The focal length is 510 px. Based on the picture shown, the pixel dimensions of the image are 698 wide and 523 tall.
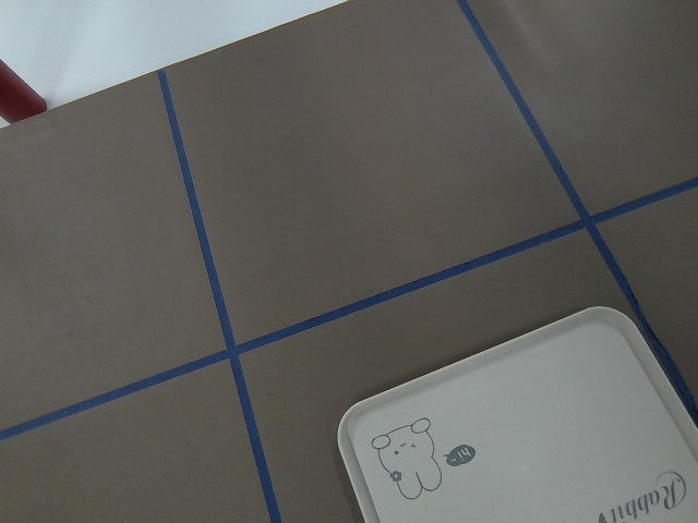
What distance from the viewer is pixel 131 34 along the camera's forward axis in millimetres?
837

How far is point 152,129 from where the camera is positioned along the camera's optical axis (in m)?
0.64

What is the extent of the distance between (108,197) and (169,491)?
1.142 feet

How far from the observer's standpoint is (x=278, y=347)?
53.3 cm

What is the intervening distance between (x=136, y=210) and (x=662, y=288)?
0.58 metres

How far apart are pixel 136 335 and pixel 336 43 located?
43.4 centimetres

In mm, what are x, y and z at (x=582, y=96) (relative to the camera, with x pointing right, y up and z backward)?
(270, 195, -586)

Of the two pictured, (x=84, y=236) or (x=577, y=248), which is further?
(x=84, y=236)

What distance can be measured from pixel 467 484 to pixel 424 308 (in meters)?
0.17

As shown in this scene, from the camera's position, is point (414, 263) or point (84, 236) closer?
point (414, 263)

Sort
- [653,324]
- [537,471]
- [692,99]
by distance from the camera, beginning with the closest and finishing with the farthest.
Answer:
[537,471] < [653,324] < [692,99]

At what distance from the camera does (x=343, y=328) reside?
20.93 inches

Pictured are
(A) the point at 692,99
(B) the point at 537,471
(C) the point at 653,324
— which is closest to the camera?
(B) the point at 537,471

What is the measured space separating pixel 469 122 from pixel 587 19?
205mm

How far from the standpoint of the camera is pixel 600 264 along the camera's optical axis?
52.1 centimetres

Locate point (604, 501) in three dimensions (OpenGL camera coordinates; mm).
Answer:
(228, -212, -450)

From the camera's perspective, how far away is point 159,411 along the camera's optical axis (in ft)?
1.72

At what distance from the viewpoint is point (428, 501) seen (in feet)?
1.53

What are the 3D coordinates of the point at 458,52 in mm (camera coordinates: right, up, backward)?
(135, 262, -626)

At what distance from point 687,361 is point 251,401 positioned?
0.43 m

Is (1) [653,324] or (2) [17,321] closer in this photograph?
(1) [653,324]

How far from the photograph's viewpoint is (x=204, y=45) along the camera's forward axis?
31.91 inches

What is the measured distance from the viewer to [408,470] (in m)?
0.48
